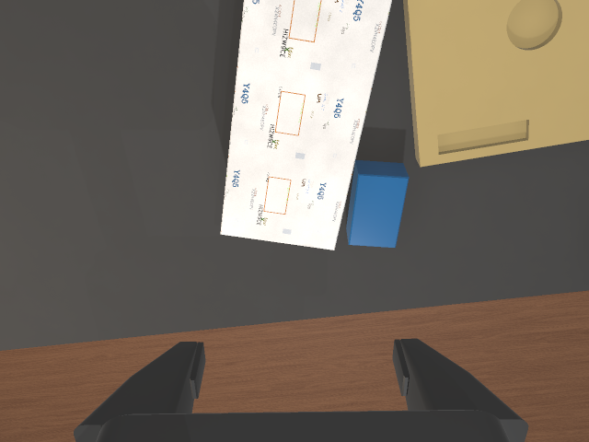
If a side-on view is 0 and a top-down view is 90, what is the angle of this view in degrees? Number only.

60

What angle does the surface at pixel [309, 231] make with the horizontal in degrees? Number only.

0

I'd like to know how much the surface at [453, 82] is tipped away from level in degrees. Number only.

0

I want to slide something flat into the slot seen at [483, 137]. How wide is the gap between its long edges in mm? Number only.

20

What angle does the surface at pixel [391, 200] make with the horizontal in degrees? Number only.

0

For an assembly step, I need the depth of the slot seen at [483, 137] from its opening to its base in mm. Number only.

6

